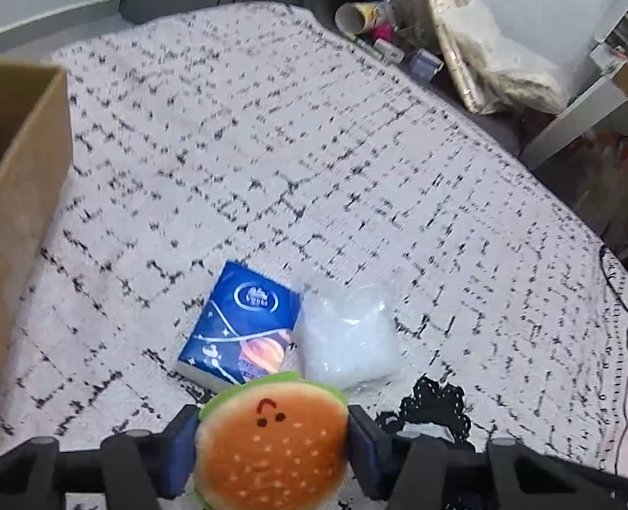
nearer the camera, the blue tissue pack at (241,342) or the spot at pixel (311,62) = The blue tissue pack at (241,342)
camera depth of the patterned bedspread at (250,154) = 345 mm
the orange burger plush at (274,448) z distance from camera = 115 mm
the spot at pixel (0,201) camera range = 152 mm
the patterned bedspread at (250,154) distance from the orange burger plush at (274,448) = 270 mm
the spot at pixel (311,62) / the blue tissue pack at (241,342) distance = 397 mm
